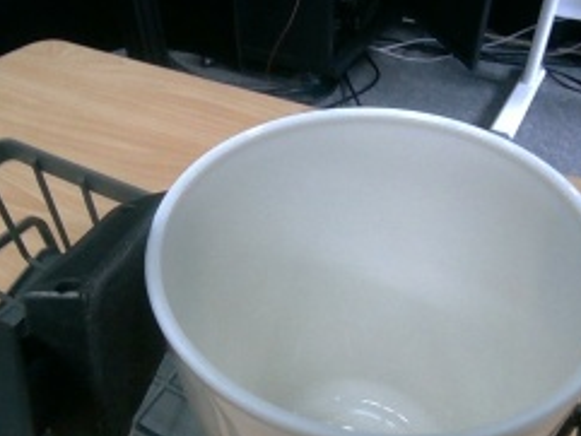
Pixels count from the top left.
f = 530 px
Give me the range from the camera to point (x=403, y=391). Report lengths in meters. 0.144
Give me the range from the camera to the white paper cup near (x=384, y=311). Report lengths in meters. 0.135
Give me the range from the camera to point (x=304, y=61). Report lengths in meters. 1.520
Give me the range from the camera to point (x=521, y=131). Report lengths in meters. 1.464
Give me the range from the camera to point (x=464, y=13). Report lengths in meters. 1.513
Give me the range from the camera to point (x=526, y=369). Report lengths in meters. 0.092
